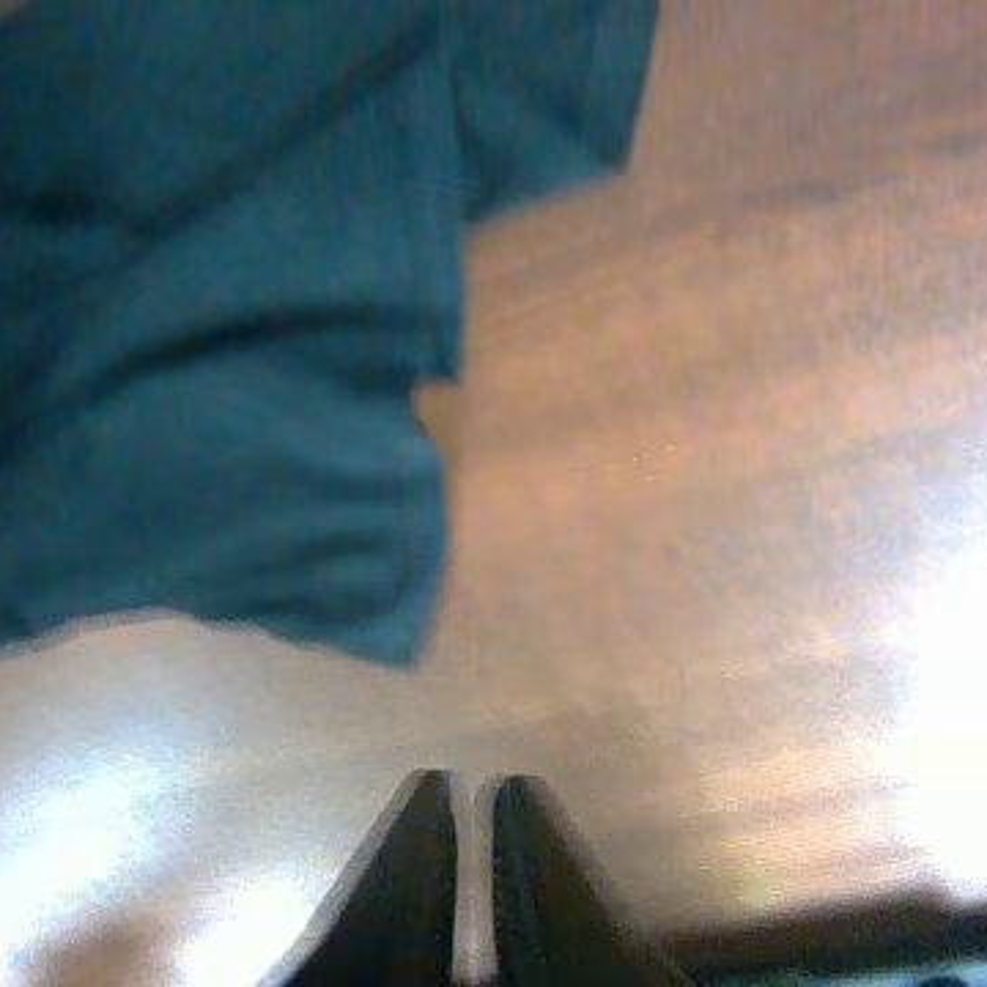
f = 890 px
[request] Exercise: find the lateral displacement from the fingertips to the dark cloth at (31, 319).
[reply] left: 0.230 metres
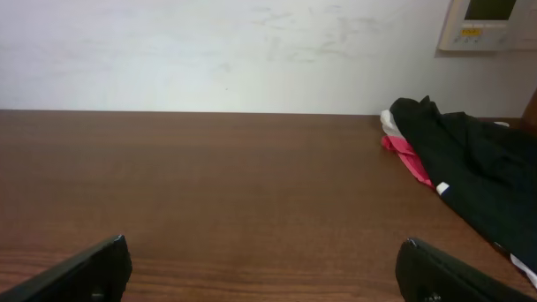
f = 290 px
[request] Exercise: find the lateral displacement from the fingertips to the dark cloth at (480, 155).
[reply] right: 0.310 metres
